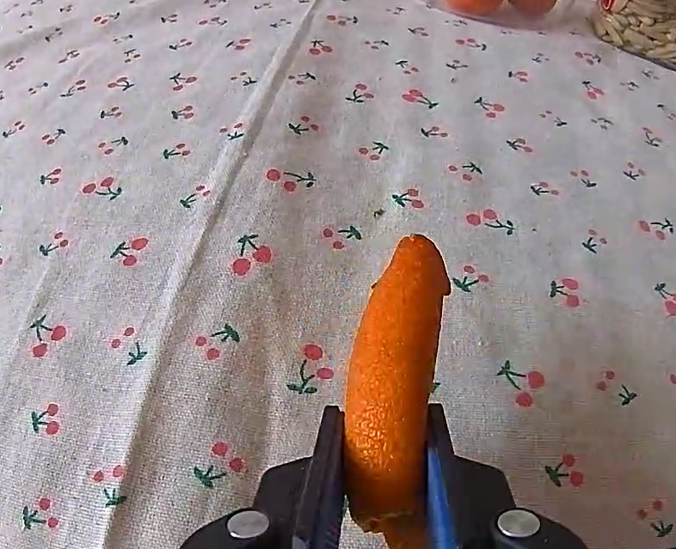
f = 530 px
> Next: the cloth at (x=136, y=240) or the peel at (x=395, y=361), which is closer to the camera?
The peel
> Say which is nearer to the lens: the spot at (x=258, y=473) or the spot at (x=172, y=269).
The spot at (x=258, y=473)
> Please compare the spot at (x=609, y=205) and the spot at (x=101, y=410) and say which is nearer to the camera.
The spot at (x=101, y=410)
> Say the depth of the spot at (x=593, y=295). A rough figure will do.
Approx. 18 centimetres
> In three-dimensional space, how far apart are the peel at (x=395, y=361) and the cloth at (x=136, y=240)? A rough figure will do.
Approx. 12 centimetres
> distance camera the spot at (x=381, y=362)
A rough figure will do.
Approx. 11 centimetres
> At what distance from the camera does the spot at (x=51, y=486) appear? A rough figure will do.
Approx. 13 centimetres
